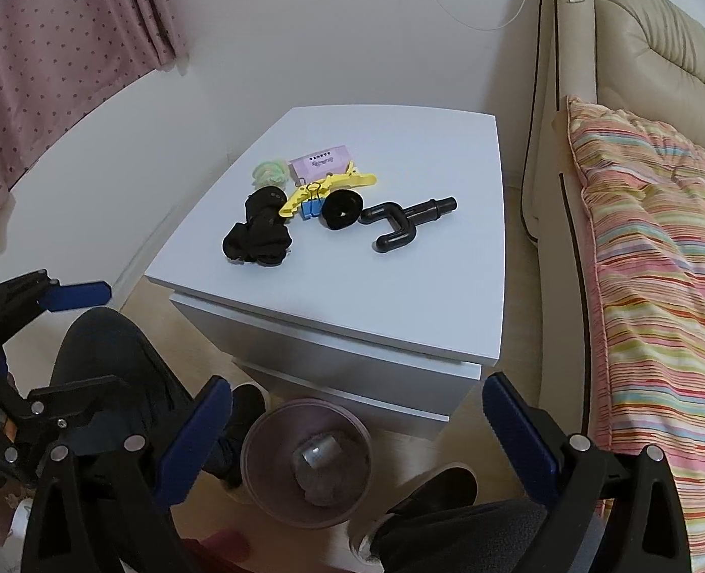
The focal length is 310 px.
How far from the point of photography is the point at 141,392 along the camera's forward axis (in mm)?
268

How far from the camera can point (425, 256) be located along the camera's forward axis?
0.245 metres

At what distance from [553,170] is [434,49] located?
1.685 feet

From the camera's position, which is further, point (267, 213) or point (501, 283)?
point (267, 213)

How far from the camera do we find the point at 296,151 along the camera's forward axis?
37.8cm

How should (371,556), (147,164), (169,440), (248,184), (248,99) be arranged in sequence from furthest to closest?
(248,99) > (147,164) > (371,556) > (248,184) > (169,440)

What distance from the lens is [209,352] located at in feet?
2.627

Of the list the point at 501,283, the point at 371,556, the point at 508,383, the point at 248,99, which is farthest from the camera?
the point at 248,99

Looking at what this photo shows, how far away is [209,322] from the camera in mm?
333

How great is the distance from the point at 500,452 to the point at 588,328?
1.143 feet

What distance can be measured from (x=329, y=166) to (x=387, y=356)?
20.7 cm

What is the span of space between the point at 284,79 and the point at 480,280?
3.589 ft

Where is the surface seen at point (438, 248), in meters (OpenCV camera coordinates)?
(0.071, -0.032, 0.248)

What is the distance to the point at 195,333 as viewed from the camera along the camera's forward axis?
0.843 meters

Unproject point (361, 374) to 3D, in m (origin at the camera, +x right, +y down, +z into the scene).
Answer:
(0.008, 0.086, 0.299)

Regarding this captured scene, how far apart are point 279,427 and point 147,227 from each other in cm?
99.2

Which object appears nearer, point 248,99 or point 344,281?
point 344,281

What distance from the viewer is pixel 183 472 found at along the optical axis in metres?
0.066

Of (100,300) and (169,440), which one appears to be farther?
(100,300)

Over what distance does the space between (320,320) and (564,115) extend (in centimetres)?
65.4

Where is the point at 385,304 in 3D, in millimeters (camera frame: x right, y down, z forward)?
(24, 13, 224)

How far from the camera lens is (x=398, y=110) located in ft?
1.377

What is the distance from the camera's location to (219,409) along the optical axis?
9.5 centimetres
